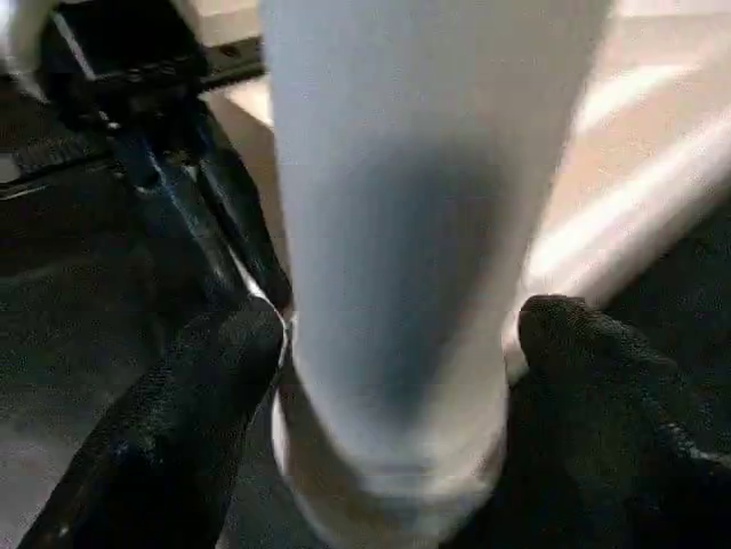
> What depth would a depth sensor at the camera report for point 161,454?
6.0 centimetres
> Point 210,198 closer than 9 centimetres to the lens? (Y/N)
N
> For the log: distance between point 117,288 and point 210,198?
8.1 centimetres
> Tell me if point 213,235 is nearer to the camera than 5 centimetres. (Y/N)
N
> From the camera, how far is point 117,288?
18.3 centimetres
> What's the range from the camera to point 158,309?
17.6 centimetres
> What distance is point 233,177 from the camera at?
13.4 centimetres
